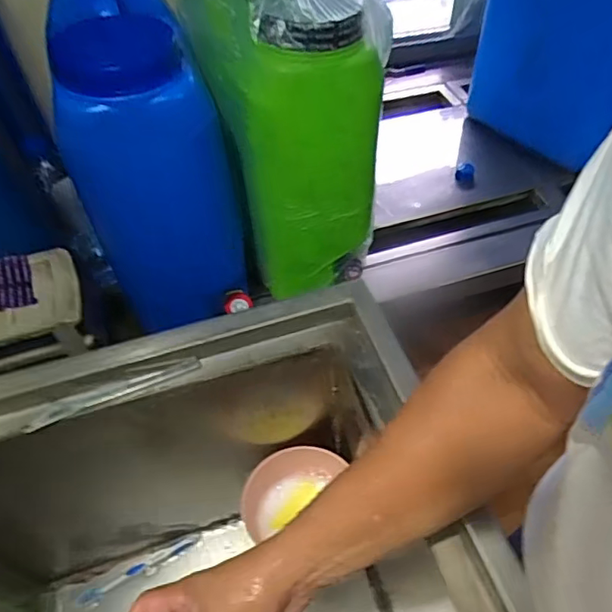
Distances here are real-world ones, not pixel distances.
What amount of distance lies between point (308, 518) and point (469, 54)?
5.096 ft

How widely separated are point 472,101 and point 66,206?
971 mm

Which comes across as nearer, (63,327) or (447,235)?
(63,327)

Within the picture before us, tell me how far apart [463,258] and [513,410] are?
0.69 metres

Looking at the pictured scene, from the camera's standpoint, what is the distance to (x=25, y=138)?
0.82 m

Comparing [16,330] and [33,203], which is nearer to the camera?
[16,330]

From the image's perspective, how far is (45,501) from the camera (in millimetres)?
876

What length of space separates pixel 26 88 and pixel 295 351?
696 mm

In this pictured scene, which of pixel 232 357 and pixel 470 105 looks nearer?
pixel 232 357

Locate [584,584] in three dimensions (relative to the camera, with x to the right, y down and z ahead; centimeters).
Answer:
(17.7, 17.7, 31.7)

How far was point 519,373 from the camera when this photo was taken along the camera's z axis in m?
0.35

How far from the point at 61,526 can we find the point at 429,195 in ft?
2.90

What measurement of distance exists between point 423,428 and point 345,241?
479mm

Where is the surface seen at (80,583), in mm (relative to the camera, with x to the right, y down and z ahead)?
(-335, 420, 824)

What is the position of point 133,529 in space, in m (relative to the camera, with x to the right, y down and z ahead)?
(-0.269, 0.356, 0.867)

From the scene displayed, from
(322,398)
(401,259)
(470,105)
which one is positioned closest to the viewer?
(322,398)

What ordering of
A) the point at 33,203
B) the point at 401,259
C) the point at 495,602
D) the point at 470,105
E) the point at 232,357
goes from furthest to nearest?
the point at 470,105 > the point at 401,259 > the point at 33,203 > the point at 232,357 > the point at 495,602

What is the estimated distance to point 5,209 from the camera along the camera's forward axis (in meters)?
0.77

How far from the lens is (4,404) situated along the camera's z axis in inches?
21.63

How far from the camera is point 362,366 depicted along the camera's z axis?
0.56 m

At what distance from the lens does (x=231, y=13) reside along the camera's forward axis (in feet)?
2.12

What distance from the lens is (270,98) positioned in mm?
646

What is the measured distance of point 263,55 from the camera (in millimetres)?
612
